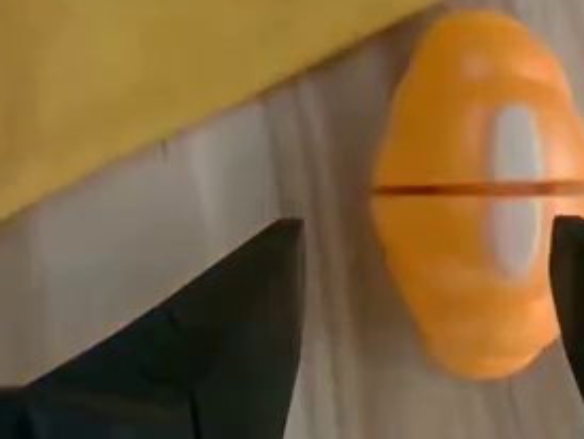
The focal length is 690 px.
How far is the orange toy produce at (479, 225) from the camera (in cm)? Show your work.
Physical span ≈ 6.6 cm
Endpoints: (445, 365), (528, 32)
Span in the image = √((528 - 445)² + (365 - 32)²) = 343 px
Depth = focal length × physical span / span in the image = 690 × 6.6 / 343 = 13.3 cm
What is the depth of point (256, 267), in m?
0.086
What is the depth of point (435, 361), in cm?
14.8
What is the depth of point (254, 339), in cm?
7.6
